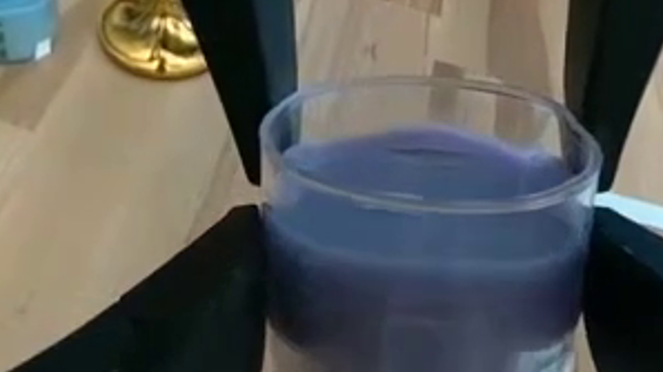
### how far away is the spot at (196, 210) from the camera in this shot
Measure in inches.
13.2 inches

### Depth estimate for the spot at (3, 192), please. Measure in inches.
12.6 inches

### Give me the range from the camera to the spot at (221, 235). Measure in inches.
3.8 inches

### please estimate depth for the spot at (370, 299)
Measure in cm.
9.3 centimetres

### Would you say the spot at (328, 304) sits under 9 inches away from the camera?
Yes

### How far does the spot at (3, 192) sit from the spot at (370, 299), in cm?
27.1 centimetres

